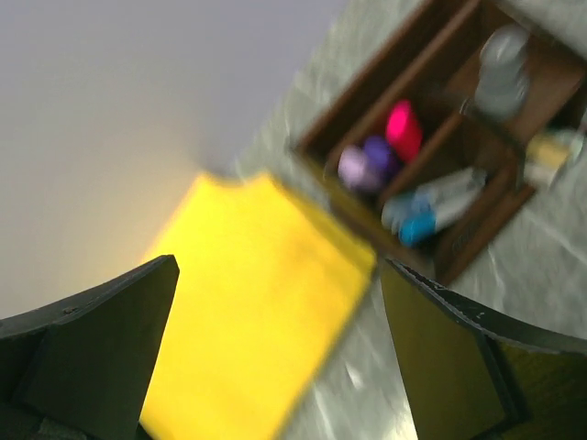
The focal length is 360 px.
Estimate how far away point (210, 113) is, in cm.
43.8
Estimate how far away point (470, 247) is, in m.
0.306
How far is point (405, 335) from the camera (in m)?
0.116
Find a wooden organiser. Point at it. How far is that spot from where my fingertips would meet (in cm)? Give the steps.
Where the fingertips would meet: pixel (277, 265), depth ≈ 14.9 cm
Wooden organiser: pixel (433, 52), depth ≈ 26.3 cm
Ahead = object depth − fingertip depth = 26.3 − 14.9 = 11.4 cm
Right of the fingertips ≈ 11.0 cm
Down from the fingertips ≈ -14.3 cm
Straight-line distance = √(ahead² + right² + down²) = √(11.4² + 11.0² + (-14.3)²) = 21.3 cm
